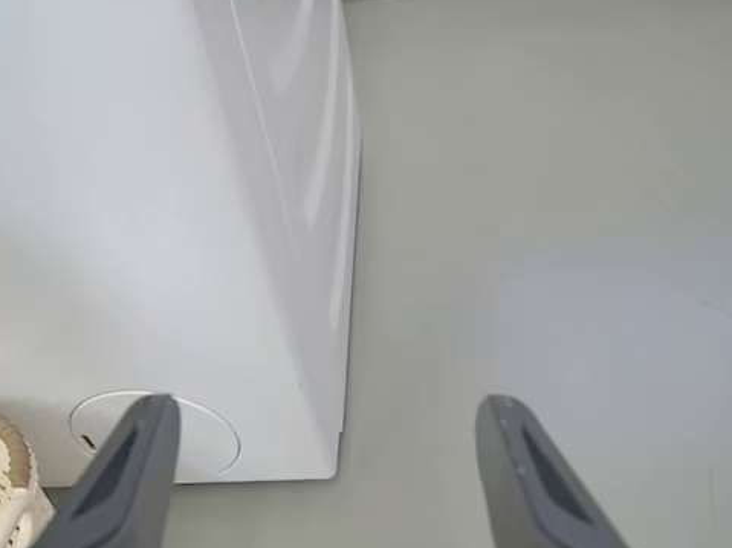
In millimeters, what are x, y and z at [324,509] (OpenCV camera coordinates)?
(-24, 147, 458)

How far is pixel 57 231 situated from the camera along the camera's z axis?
1.045 feet

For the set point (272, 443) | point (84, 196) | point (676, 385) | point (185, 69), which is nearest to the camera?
point (185, 69)

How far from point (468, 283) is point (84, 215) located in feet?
1.111

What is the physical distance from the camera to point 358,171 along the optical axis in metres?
0.665

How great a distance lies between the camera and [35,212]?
12.26 inches

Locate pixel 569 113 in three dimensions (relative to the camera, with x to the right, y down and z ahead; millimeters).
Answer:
(194, -151, 732)

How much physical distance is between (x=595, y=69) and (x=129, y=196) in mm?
607

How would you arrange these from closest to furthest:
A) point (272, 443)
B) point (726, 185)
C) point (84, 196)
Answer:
1. point (84, 196)
2. point (272, 443)
3. point (726, 185)

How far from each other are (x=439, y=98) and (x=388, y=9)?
237 millimetres

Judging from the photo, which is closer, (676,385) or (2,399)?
(2,399)

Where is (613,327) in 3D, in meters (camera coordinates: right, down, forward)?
(0.173, 0.039, 0.534)

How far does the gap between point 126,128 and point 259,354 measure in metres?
0.138

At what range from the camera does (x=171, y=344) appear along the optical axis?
1.210ft

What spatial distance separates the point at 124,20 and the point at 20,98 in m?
0.056

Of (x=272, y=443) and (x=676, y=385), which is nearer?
(x=272, y=443)

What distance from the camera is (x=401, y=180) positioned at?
2.255 feet

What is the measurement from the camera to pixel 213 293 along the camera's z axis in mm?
342

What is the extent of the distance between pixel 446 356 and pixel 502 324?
0.160ft

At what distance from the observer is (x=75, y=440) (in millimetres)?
431

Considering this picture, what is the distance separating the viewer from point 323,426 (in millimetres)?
426

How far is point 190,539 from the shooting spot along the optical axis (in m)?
0.455

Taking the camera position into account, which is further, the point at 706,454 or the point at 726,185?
the point at 726,185
